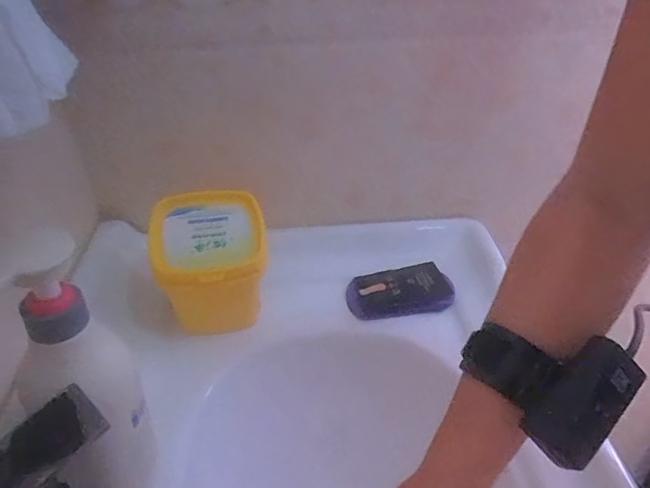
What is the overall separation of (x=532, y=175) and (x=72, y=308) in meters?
0.556

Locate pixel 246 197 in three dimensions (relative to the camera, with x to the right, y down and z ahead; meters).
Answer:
(-0.085, -0.051, 0.549)

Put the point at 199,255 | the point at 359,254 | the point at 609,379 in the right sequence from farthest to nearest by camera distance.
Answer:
the point at 359,254 → the point at 199,255 → the point at 609,379

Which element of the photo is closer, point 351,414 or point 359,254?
point 351,414

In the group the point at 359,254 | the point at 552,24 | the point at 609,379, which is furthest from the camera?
the point at 359,254

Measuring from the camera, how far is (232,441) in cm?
47.6

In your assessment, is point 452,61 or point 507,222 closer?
point 452,61

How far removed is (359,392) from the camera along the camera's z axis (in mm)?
523

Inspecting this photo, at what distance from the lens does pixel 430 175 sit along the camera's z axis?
24.94 inches

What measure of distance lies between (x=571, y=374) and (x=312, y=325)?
0.331m

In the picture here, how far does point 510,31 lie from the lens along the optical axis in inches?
21.26

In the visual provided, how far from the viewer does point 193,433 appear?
467mm

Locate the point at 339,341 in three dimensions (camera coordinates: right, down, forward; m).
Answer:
(0.016, 0.108, 0.557)

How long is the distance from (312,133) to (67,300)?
37.5cm

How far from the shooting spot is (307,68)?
542mm

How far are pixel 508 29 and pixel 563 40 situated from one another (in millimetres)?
68

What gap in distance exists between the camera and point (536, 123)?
2.004ft

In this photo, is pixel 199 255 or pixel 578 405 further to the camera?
pixel 199 255

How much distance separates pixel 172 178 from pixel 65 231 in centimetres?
14.1

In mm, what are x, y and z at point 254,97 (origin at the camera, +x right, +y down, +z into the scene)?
(-77, -162, 554)

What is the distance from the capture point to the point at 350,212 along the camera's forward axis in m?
0.655

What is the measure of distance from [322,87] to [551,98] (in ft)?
0.893

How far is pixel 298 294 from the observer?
1.970 feet
